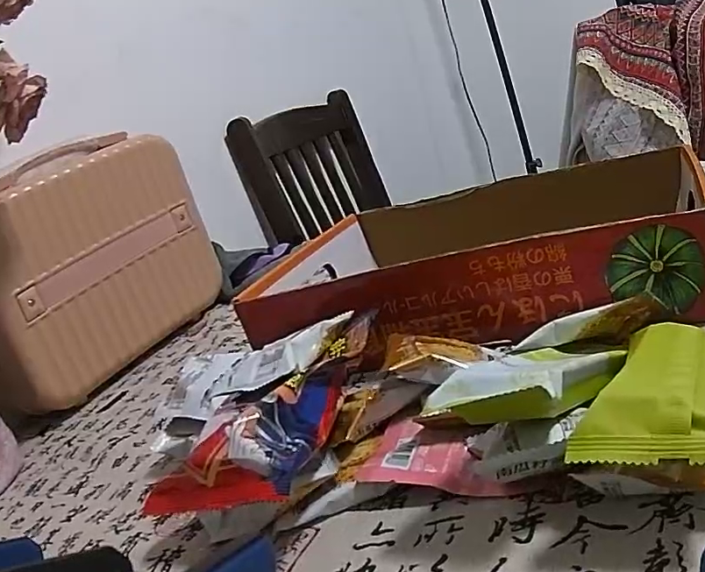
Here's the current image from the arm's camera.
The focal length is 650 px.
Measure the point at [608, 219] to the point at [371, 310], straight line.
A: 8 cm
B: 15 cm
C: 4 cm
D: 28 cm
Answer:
D
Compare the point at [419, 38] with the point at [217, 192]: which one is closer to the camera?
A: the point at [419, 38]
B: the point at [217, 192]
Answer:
B
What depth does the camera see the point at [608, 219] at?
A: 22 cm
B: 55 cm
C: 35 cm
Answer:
B
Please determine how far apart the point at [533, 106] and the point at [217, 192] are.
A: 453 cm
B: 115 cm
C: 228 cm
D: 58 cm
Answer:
B
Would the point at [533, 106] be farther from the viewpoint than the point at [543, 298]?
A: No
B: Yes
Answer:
B
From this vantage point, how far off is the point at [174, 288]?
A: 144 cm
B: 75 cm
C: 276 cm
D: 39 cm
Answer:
B
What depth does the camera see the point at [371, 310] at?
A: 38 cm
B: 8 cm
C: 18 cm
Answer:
A
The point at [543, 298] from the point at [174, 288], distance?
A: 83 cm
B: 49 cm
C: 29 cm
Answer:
B
